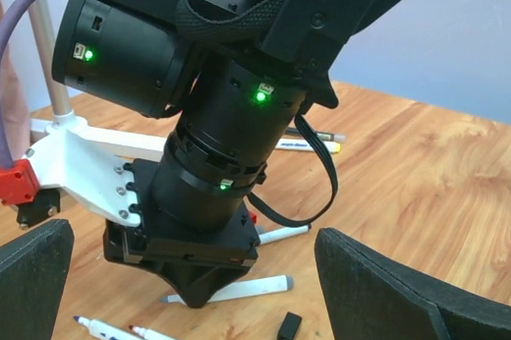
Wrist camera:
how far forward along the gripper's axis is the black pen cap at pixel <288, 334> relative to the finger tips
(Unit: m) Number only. 0.033
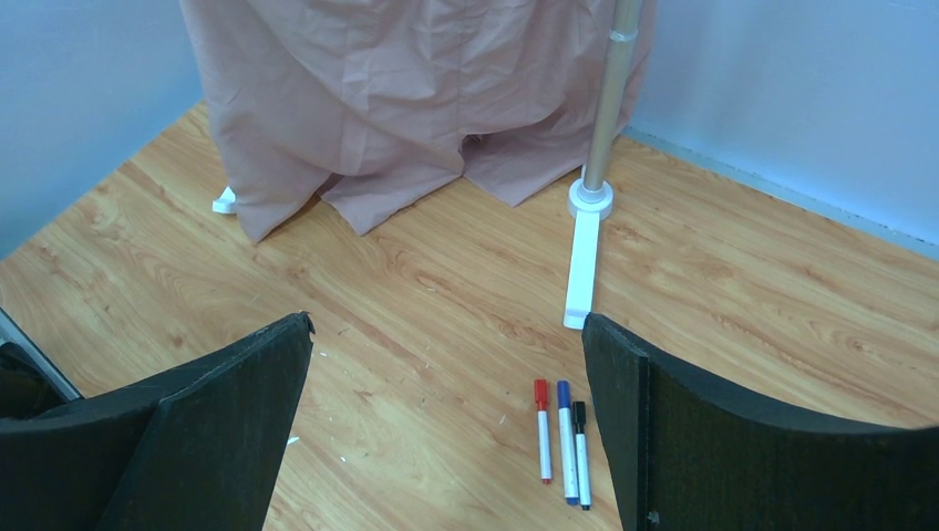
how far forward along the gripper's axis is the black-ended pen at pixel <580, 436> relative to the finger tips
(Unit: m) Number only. 0.099
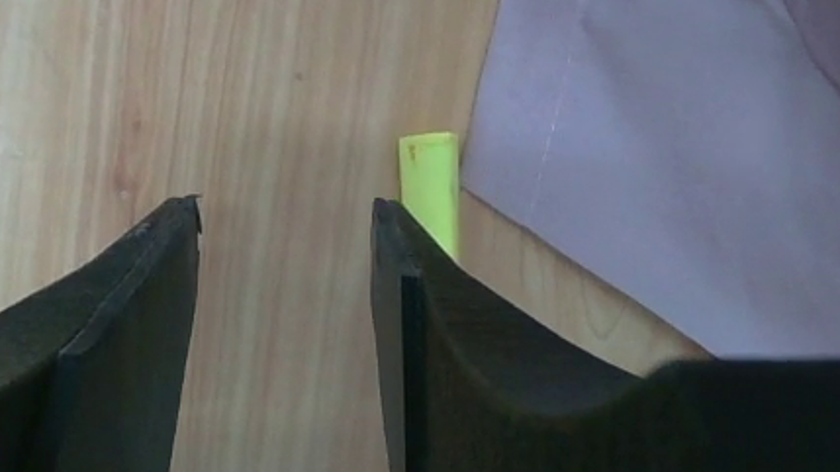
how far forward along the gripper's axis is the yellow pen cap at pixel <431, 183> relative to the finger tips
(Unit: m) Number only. 0.022
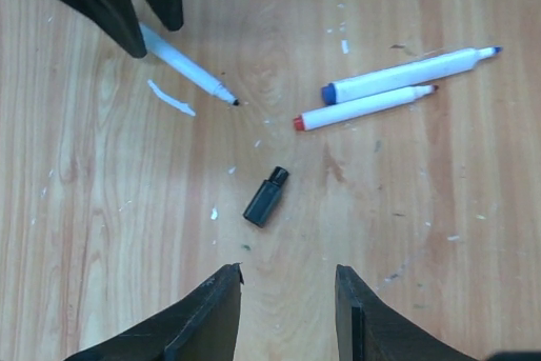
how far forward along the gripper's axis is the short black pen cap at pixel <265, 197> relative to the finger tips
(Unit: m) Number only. 0.085
